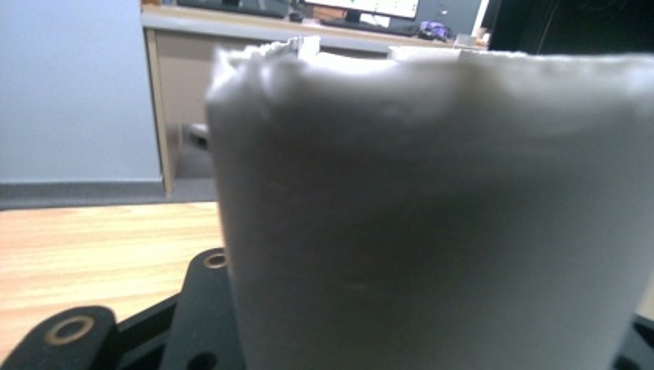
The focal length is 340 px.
Query: Report the depth value at the spot at pixel [47, 45].
[A] 147.6cm
[B] 103.2cm
Result: [B]
Query: Which is the closer of the two, the spot at pixel [145, 215] or the spot at pixel [85, 56]?
[A] the spot at pixel [85, 56]
[B] the spot at pixel [145, 215]
Result: [B]
Query: How far is the spot at pixel [122, 20] from me, looking through this camera?
[A] 106.3cm
[B] 156.2cm
[C] 72.3cm
[D] 49.2cm
Result: [A]
